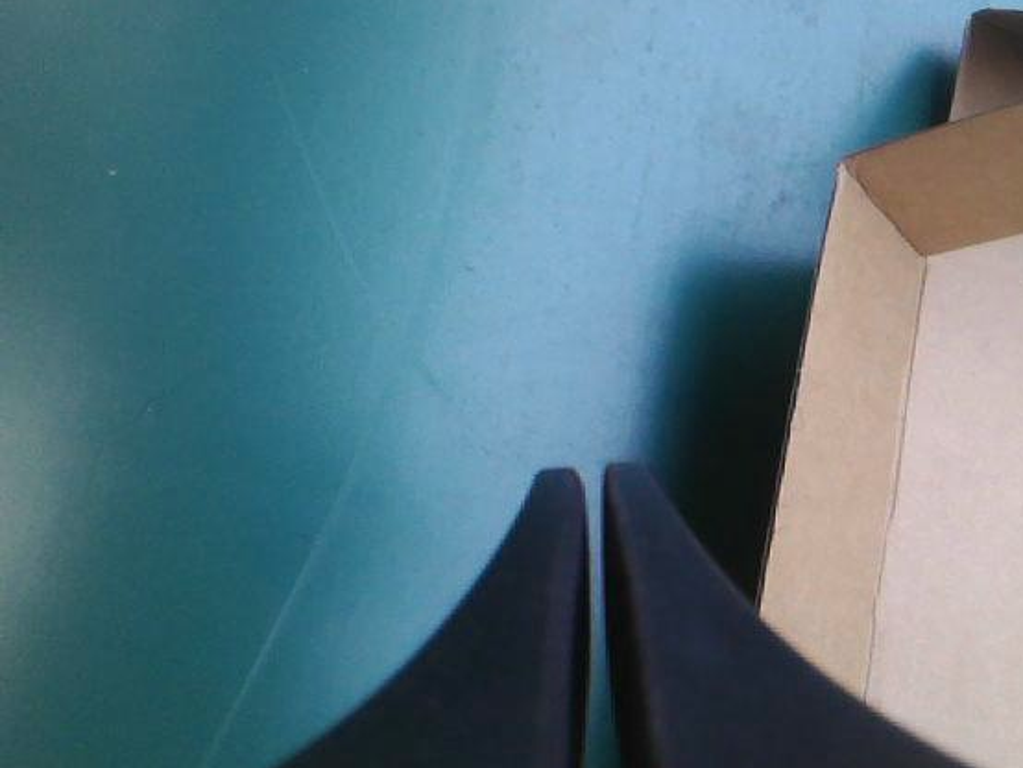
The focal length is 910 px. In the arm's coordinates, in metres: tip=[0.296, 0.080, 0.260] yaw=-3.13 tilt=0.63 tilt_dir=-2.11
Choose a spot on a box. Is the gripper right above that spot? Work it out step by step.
Box: pixel (998, 508)
Going straight down, the gripper lands at: (379, 486)
Error right in the picture ~ 0.241 m
Error up in the picture ~ -0.017 m
Picture right, in the arm's axes = (cos(yaw), sin(yaw)) = (cos(-3.13), sin(-3.13)) = (-1.000, -0.012)
Picture up, in the arm's axes = (-sin(yaw), cos(yaw)) = (0.012, -1.000)
Move = error right * picture right + error up * picture up = 0.241 * (-1.000, -0.012) + (-0.017) * (0.012, -1.000) = (-0.241, 0.014) m
Target = tip + move = (0.296, 0.080) + (-0.241, 0.014) = (0.055, 0.094) m
Length of the move = sqrt((-0.241)**2 + 0.014**2) = 0.241 m
Lined up (within 0.02 m)? 0.241 >= 0.02, so no
